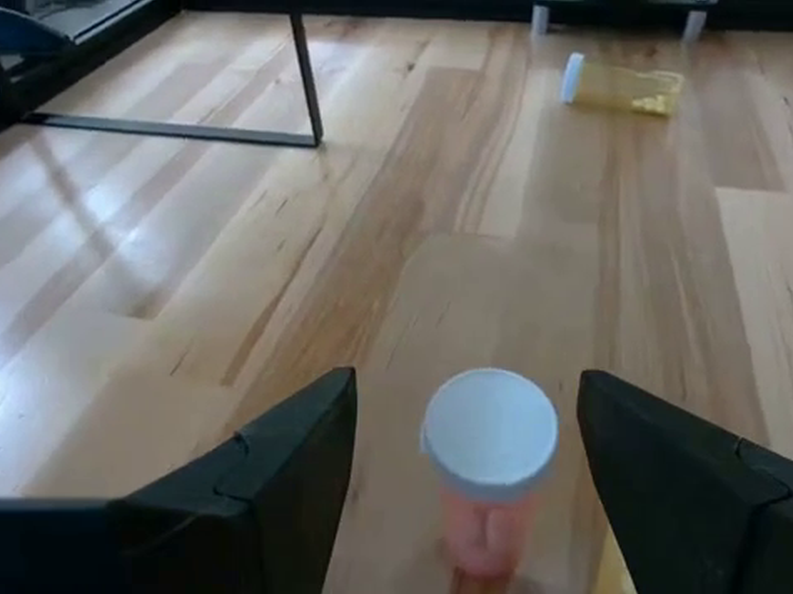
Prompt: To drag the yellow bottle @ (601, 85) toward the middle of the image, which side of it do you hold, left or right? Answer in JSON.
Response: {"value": "left"}

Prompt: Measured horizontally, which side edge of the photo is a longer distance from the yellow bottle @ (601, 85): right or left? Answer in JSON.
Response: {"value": "left"}

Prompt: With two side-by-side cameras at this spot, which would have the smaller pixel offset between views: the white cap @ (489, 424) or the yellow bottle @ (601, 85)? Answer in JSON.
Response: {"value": "the yellow bottle"}

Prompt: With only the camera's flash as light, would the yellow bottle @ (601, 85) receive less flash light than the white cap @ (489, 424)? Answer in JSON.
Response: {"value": "yes"}

